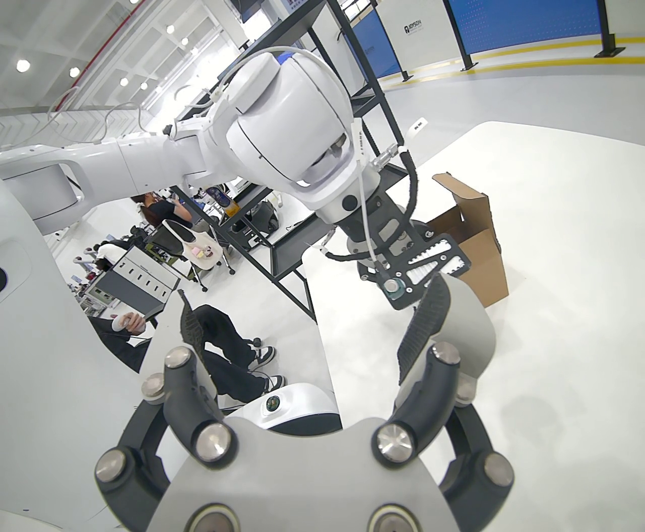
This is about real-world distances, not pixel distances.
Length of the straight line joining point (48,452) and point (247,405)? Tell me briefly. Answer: Roughly 0.639 m.
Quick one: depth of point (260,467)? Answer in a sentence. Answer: Point (260,467) sits about 0.058 m away.
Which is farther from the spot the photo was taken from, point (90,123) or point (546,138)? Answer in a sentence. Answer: That would be point (90,123).
